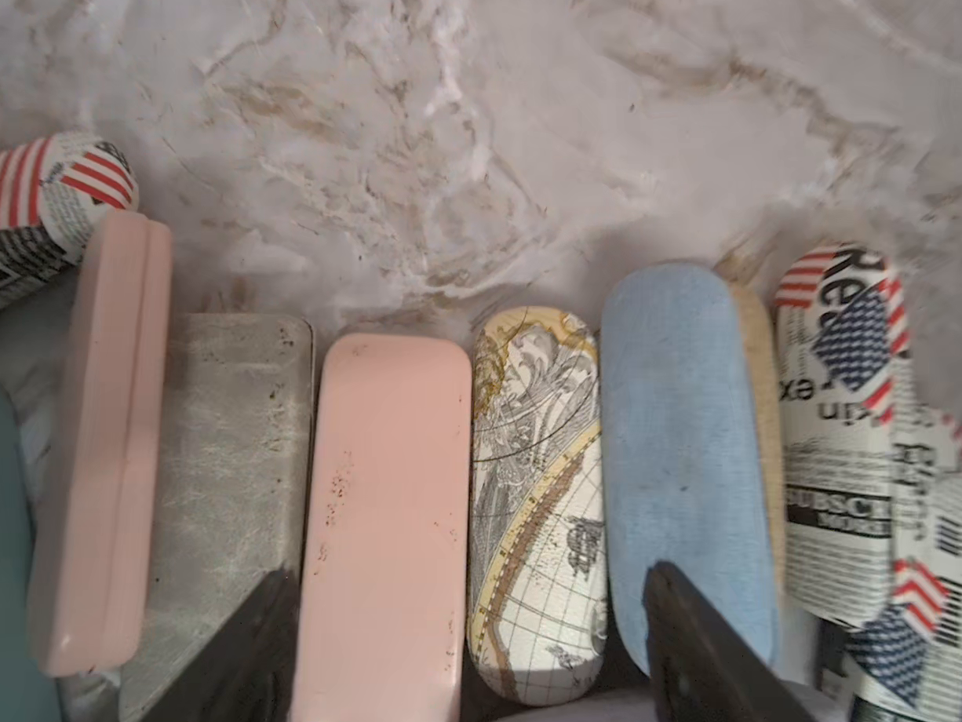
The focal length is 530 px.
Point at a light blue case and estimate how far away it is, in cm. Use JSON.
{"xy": [683, 486], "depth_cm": 20.8}
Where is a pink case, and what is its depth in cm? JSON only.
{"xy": [87, 591], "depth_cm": 18.2}
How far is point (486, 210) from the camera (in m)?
0.29
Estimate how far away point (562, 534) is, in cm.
22.5
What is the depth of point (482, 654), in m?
0.22
